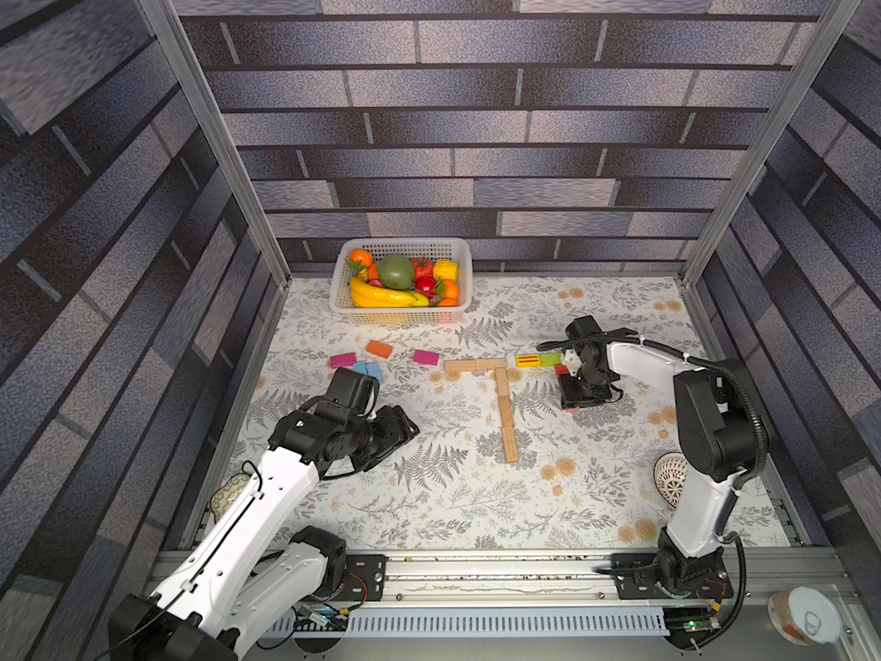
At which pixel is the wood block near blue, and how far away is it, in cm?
(503, 386), 100.2 cm
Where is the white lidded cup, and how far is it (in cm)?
(805, 616), 67.5 cm
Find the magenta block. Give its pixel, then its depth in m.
(418, 356), 1.049 m
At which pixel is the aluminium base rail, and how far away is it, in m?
(804, 597), 0.691 m
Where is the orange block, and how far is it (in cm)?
(380, 349), 107.3 cm
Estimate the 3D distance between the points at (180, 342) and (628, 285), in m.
1.097
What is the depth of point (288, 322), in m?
1.133
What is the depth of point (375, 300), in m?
1.060
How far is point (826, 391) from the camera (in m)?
0.798
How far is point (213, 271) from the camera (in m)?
0.940
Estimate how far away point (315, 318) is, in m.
1.140
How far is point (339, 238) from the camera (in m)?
1.178
